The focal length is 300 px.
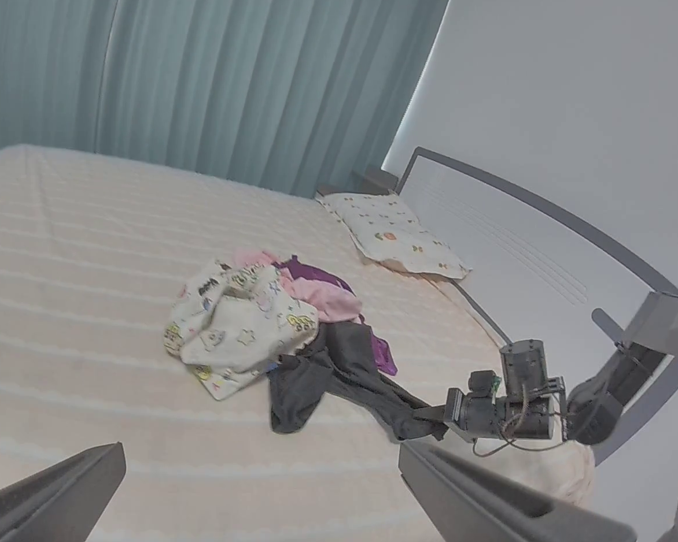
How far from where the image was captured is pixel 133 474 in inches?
8.64

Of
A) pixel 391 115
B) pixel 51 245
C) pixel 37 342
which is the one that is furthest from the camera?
pixel 391 115

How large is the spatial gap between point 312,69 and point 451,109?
0.76 metres

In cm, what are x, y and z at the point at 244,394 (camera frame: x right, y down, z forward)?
(-12.8, 17.5, 38.8)

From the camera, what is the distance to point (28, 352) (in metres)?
0.25

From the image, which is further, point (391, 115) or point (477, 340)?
point (391, 115)

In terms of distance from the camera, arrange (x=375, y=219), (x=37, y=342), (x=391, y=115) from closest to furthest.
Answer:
(x=37, y=342) < (x=375, y=219) < (x=391, y=115)

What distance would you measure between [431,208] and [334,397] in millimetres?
1161

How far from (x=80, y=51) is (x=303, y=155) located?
140.6 centimetres

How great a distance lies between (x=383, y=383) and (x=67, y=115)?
1.97m

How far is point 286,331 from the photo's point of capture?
414 mm

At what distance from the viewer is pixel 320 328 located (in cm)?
49.9

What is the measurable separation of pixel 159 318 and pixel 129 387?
14.8 cm

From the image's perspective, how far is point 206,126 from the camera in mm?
1471

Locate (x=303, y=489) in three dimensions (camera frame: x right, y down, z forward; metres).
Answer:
(-0.030, 0.260, 0.304)

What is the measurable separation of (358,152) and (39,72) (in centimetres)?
195.4

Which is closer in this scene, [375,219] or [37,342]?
[37,342]

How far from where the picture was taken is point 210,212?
906 mm

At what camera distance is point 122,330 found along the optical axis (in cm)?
37.1

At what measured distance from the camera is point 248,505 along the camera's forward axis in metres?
0.26

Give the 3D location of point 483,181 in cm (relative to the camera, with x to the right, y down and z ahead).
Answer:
(58.8, -35.7, 118.4)

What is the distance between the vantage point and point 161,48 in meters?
1.18

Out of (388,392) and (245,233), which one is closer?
(388,392)
